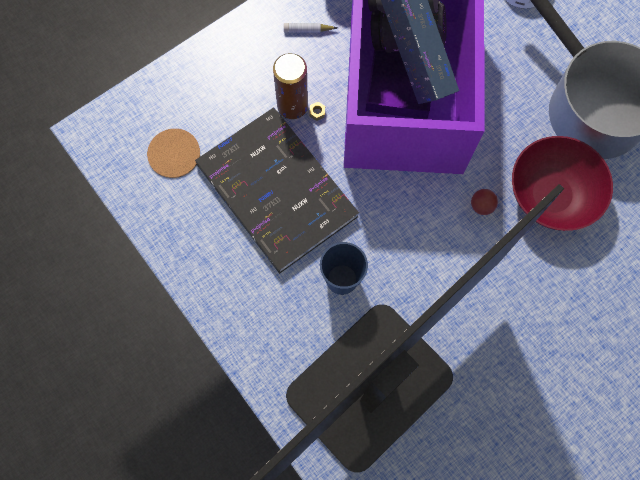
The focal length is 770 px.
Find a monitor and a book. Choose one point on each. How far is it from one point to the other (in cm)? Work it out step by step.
Monitor: at (357, 351), depth ≈ 118.2 cm
Book: at (277, 189), depth ≈ 124.5 cm
Offset in the image plane ≈ 28.4 cm
Depth offset = 124.5 − 118.2 = 6.3 cm
Straight-line distance = √(offset in the image plane² + depth offset²) = √(28.4² + 6.3²) = 29.1 cm
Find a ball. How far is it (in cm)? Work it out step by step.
Location: (484, 201)
Opposite edges: (471, 202), (497, 202)
Size in the image = 497 − 471 = 26 px
Physical size ≈ 4.1 cm
Distance = focal length × physical size / size in the image = 770 × 4.1 / 26 = 121.4 cm
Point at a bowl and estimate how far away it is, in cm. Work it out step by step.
Location: (568, 171)
Opposite edges: (512, 183), (612, 183)
Size in the image = 612 − 512 = 100 px
Physical size ≈ 15.5 cm
Distance = focal length × physical size / size in the image = 770 × 15.5 / 100 = 119.3 cm
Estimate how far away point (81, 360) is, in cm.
193.5
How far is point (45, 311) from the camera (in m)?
1.971
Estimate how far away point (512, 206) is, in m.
1.261
